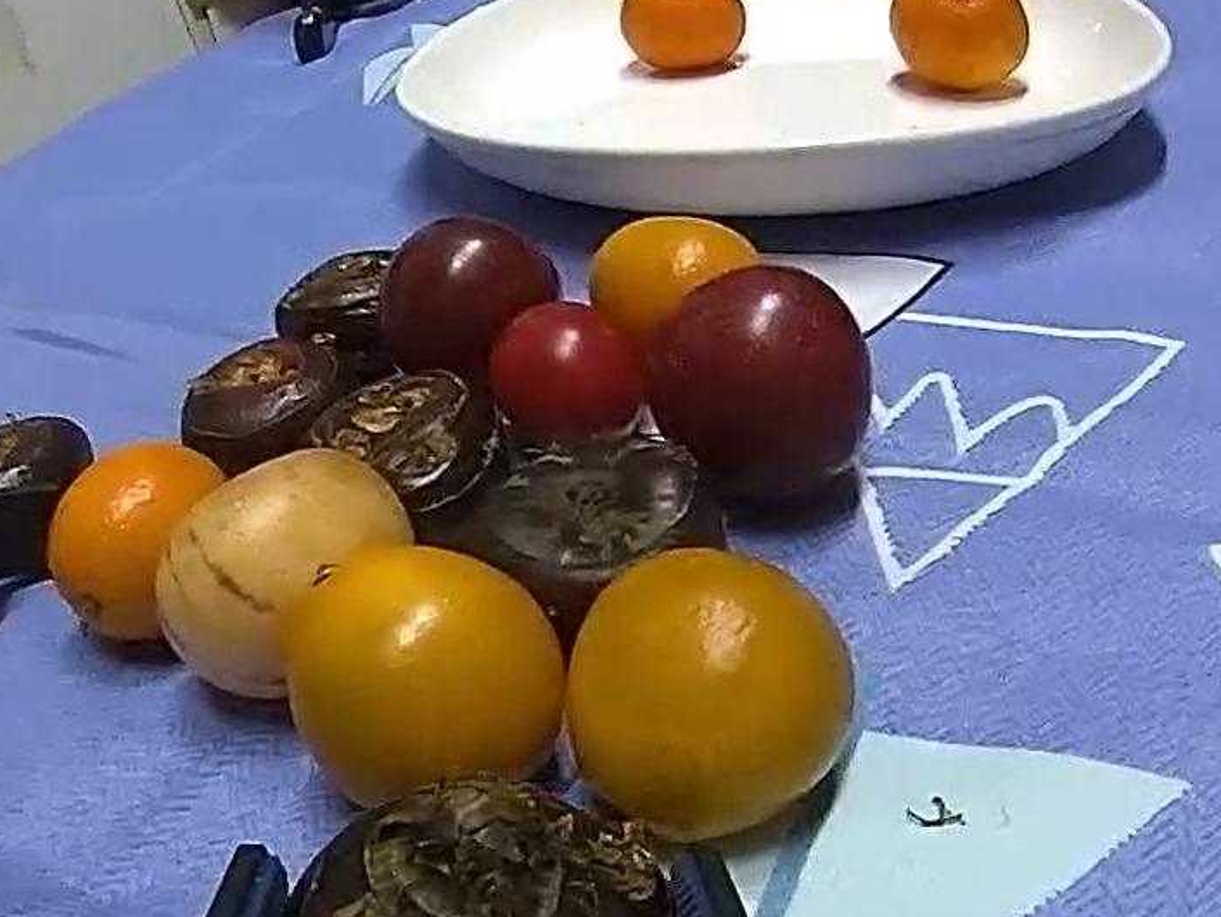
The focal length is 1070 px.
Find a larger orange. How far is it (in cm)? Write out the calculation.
Position in the image: (709, 670)
Edge pixels: (568, 693), (853, 693)
Size in the image = 853 − 568 = 285 px
Physical size ≈ 3.5 cm
Distance from the camera = focal length × physical size ÷ size in the image = 1070 × 3.5 ÷ 285 = 13.1 cm
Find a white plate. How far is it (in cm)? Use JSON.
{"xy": [536, 92], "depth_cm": 36.0}
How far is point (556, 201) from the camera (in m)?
0.300
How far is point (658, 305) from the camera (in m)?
0.198
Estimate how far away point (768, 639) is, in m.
0.123
